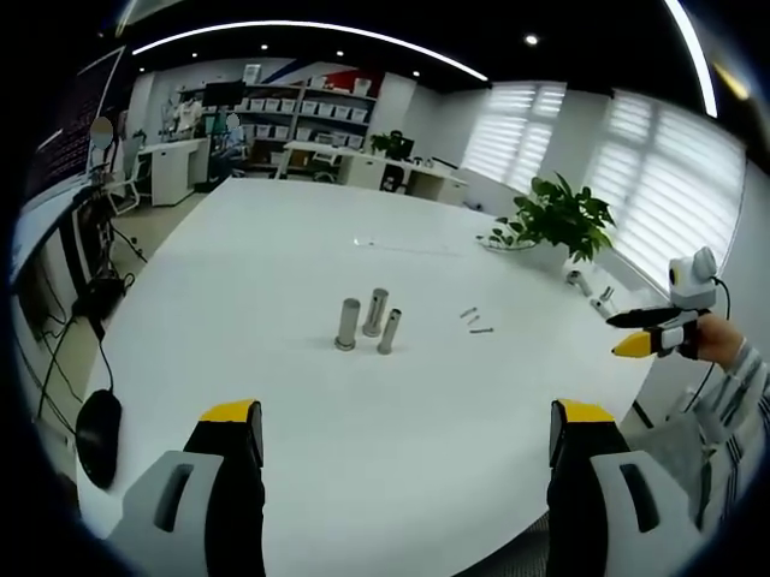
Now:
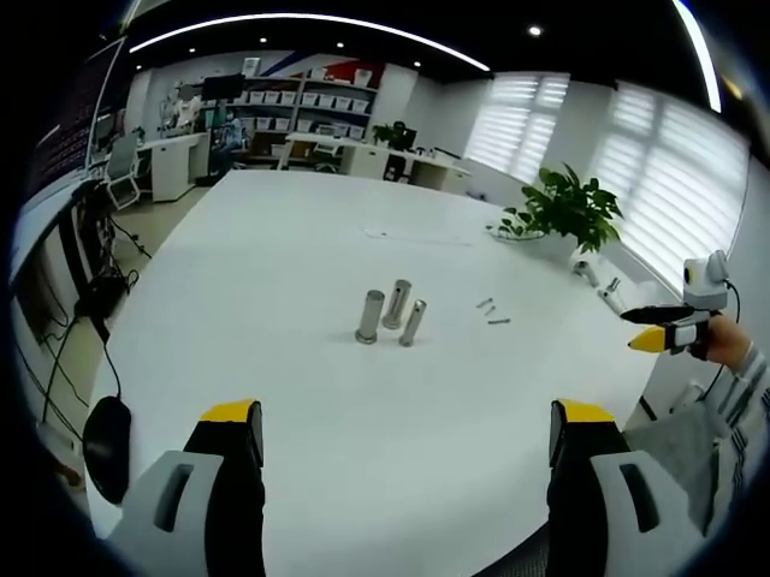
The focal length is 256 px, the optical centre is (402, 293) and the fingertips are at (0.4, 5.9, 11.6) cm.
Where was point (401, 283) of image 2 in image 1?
[378, 291]
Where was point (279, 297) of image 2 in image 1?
[266, 304]
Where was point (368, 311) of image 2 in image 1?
[345, 319]
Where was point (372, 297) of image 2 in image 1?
[348, 305]
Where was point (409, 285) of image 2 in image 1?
[386, 294]
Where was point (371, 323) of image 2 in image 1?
[349, 330]
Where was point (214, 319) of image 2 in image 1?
[206, 323]
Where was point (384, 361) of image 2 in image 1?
[364, 367]
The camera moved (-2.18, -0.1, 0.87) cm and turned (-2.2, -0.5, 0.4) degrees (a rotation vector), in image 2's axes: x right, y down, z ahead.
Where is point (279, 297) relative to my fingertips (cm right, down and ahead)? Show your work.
Same point in image 1: (266, 304)
Lens distortion: too large to triangulate
Estimated depth ≈ 31.6 cm
Right of the camera ≈ -16.5 cm
Down from the camera ≈ 0.5 cm
Offset = (right, down, depth) - fingertips = (-16.5, 0.5, 31.6) - (0.4, 5.9, 11.6) = (-16.9, -5.4, 20.0) cm
Between the fingers? no
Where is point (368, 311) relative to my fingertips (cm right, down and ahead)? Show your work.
Same point in image 1: (345, 319)
Lens distortion: too large to triangulate
Estimated depth ≈ 27.5 cm
Right of the camera = (x - centre x) × depth / focal length = (368 - 402) × 27.5 / 256 = -3.7 cm
Down from the camera = (y - centre y) × depth / focal length = (311 - 293) × 27.5 / 256 = 1.9 cm
Offset = (right, down, depth) - fingertips = (-3.7, 1.9, 27.5) - (0.4, 5.9, 11.6) = (-4.1, -4.0, 15.9) cm
Between the fingers? no
